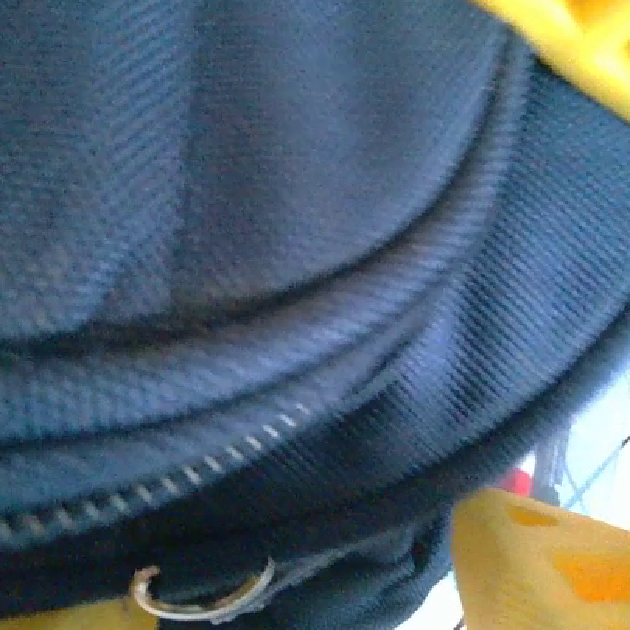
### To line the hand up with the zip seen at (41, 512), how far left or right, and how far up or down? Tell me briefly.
The offset is 2.3 centimetres left and 3.3 centimetres up.

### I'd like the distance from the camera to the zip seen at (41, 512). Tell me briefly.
Close to 5.1 centimetres.

